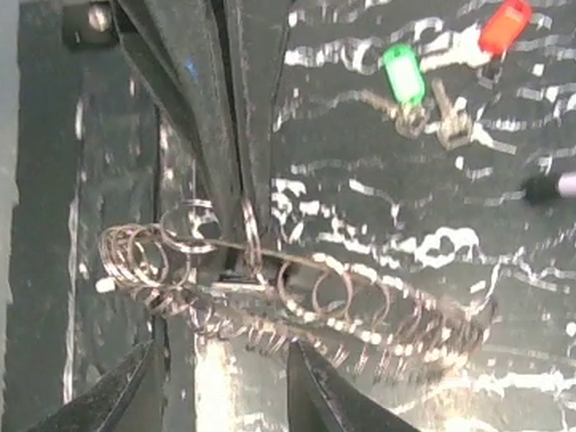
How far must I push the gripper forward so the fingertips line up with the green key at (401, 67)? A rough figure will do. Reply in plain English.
Ignoring sideways offset, the green key at (401, 67) is ahead of the fingertips along the gripper's axis by 0.34 meters.
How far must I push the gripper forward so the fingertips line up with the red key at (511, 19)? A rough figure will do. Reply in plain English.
Ignoring sideways offset, the red key at (511, 19) is ahead of the fingertips along the gripper's axis by 0.36 meters.
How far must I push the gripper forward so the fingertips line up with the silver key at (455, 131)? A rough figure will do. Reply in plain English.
Ignoring sideways offset, the silver key at (455, 131) is ahead of the fingertips along the gripper's axis by 0.29 meters.
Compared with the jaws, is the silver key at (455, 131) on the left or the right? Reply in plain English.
Relative to my fingers, the silver key at (455, 131) is on my right.
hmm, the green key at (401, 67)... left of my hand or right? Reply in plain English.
The green key at (401, 67) is positioned to the gripper's right.
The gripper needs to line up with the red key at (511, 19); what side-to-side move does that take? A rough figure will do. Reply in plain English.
Centering the tool tip on the red key at (511, 19) calls for a sideways translation of 0.21 meters to the right.
